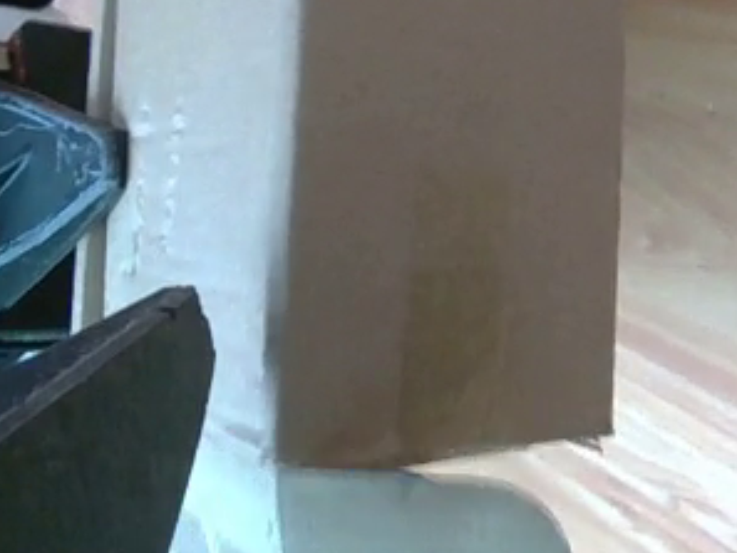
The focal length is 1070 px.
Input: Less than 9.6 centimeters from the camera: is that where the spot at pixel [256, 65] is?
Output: No
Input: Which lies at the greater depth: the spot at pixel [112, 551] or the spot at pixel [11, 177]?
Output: spot at pixel [11, 177]
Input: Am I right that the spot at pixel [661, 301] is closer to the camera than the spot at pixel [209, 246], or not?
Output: No
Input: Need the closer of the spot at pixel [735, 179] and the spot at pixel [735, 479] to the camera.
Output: spot at pixel [735, 179]
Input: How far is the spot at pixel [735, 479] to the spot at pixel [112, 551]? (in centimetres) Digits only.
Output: 18.9
